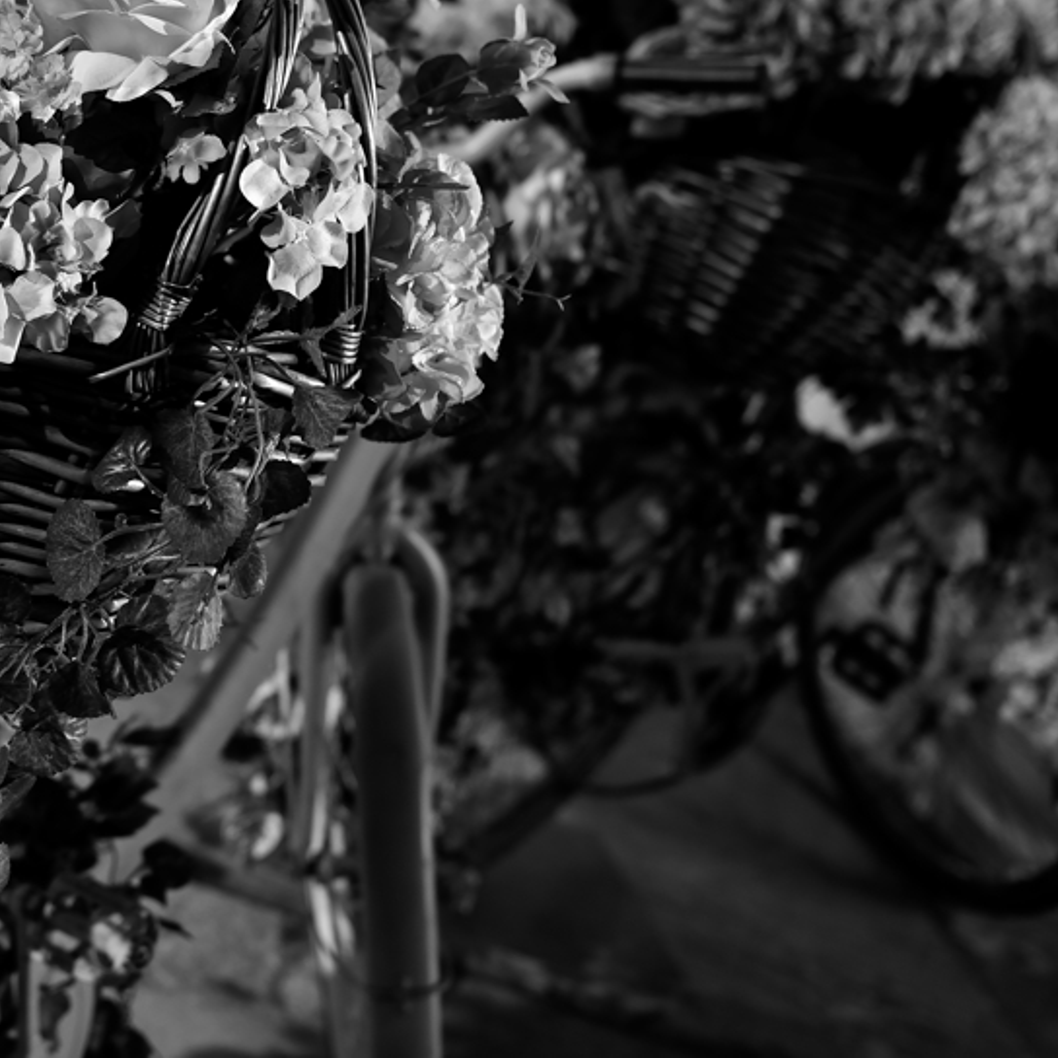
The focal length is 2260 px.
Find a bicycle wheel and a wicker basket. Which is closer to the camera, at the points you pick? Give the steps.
Bicycle wheel: at (965, 722), depth ≈ 222.1 cm
Wicker basket: at (778, 261), depth ≈ 158.3 cm
Comparison: 158.3 < 222.1
Closer to the camera: wicker basket
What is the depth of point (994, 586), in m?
1.897
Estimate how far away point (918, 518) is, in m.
1.851
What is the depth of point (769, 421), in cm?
179.2
